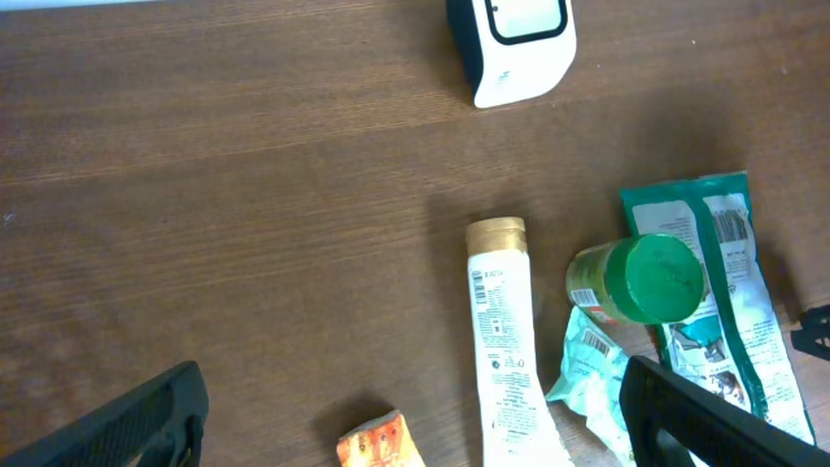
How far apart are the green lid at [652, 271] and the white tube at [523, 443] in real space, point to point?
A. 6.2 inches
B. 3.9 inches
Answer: A. 6.2 inches
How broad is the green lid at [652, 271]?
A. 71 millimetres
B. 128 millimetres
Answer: A. 71 millimetres
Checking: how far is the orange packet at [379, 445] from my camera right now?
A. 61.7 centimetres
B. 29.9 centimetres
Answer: B. 29.9 centimetres
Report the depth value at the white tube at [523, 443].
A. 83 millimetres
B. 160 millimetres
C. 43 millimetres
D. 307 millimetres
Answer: D. 307 millimetres
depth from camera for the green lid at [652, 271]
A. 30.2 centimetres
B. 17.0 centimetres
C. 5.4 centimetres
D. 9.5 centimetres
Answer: A. 30.2 centimetres
